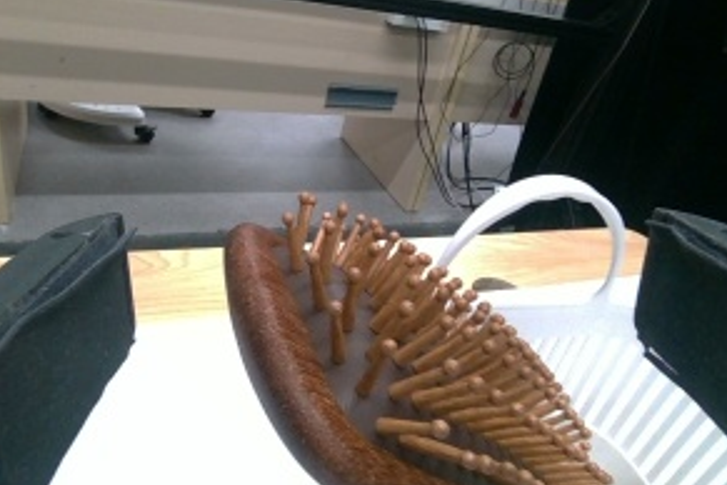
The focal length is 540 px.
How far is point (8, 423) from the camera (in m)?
0.059
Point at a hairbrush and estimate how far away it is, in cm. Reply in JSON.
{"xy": [418, 401], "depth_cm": 10.5}
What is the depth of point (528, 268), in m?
0.462
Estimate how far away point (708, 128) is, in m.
1.265
